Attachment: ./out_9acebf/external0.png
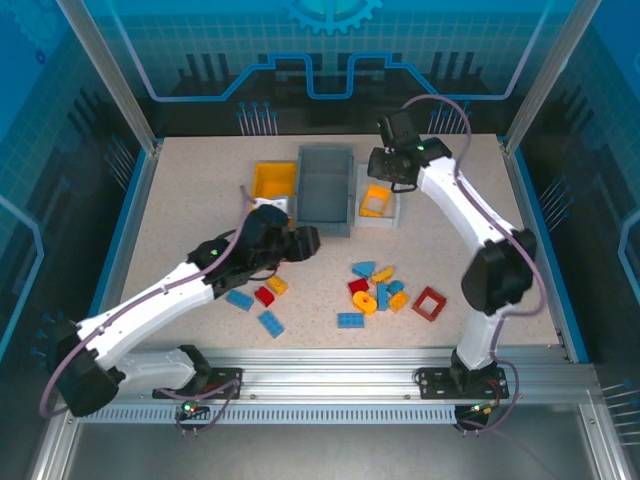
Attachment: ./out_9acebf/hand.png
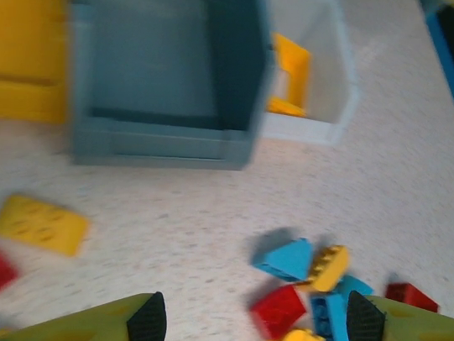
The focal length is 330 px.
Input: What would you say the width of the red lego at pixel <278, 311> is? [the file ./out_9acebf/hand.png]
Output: 50 millimetres
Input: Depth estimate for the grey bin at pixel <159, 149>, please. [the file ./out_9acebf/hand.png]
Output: 269 millimetres
